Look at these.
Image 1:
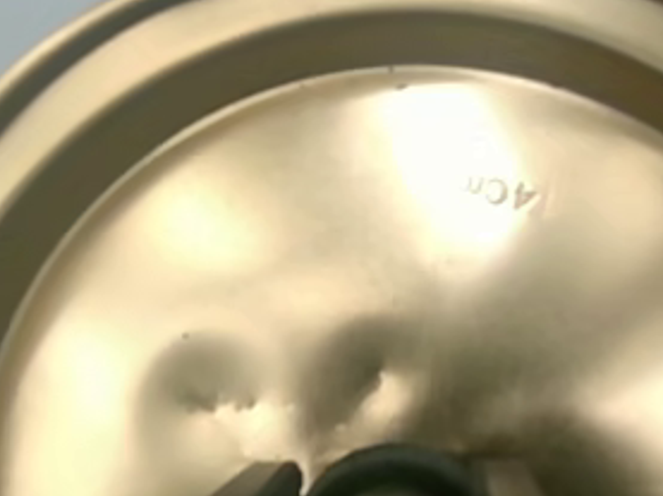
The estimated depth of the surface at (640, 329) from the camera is 131 mm.
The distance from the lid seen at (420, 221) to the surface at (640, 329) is 36 mm.
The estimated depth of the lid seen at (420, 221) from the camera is 140 mm.
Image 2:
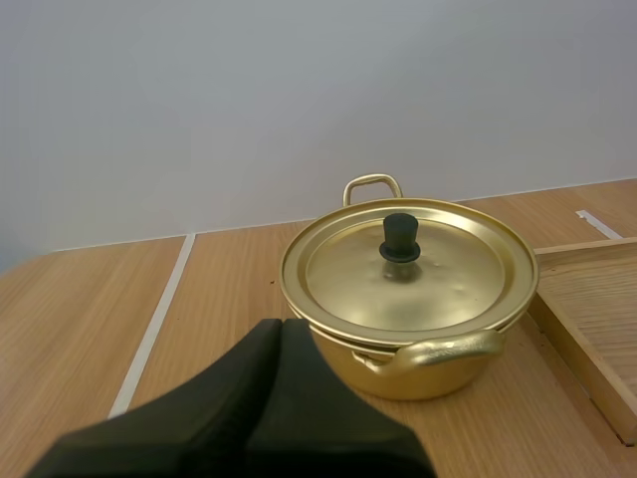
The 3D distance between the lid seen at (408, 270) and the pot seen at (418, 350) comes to 78 mm.
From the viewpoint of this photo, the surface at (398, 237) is 251 mm away.
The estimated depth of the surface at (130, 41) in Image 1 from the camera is 144 mm.
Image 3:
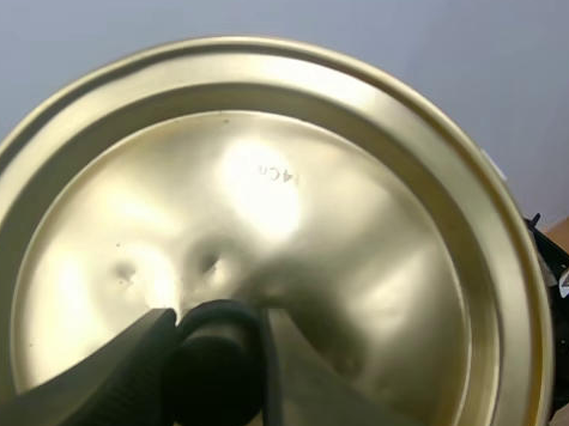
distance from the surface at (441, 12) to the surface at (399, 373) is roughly 403 mm
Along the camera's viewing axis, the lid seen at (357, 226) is 138 mm out.
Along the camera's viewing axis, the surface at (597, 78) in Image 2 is 413 mm out.
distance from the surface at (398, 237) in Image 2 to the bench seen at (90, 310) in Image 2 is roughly 309 mm
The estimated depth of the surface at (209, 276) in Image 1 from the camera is 148 mm.
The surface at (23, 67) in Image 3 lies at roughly 312 mm from the camera.
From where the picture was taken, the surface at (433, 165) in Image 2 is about 456 mm away.
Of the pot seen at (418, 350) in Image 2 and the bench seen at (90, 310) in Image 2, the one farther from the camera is the bench.
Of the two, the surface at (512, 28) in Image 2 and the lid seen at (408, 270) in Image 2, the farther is the surface at (512, 28) in Image 2.
